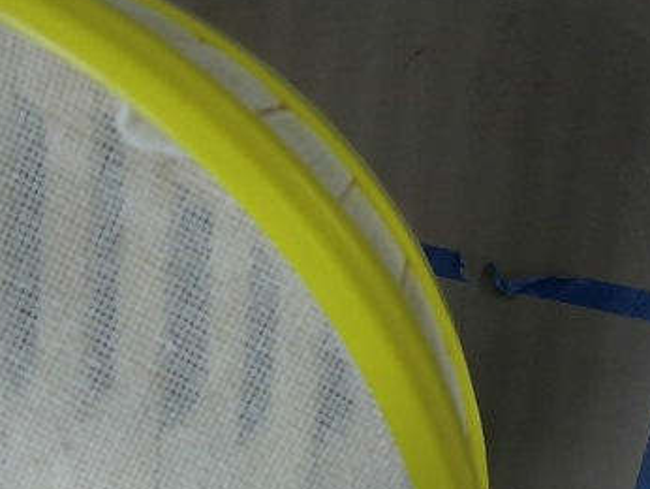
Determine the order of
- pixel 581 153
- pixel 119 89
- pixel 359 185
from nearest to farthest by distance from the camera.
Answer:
pixel 119 89 → pixel 359 185 → pixel 581 153

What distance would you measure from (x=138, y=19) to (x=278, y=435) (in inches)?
2.79

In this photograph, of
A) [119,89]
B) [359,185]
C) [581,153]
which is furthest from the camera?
[581,153]

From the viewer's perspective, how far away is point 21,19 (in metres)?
0.106

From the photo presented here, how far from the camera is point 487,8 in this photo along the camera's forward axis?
0.900ft

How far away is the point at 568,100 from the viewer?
278 mm

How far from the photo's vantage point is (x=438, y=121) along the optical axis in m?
0.282

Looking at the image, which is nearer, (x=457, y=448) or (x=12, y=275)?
(x=457, y=448)

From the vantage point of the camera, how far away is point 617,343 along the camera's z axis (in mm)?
294

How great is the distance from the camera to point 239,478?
149 mm

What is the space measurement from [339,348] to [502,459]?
18.5cm

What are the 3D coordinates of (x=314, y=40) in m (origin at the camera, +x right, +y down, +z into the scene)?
(-0.003, -0.066, 0.280)

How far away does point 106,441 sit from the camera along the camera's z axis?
0.150 metres

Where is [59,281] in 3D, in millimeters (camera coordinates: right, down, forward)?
(-42, 6, 144)

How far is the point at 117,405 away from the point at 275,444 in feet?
0.089

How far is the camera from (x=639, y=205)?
284mm

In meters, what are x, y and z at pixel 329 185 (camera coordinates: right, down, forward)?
(0.001, -0.008, 0.114)

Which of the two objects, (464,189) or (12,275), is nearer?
(12,275)

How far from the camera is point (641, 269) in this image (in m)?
0.288

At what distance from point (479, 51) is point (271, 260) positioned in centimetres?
16.4

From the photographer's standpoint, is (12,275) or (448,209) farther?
(448,209)

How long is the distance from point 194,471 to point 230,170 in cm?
6.5

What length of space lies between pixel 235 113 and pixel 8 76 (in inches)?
1.71
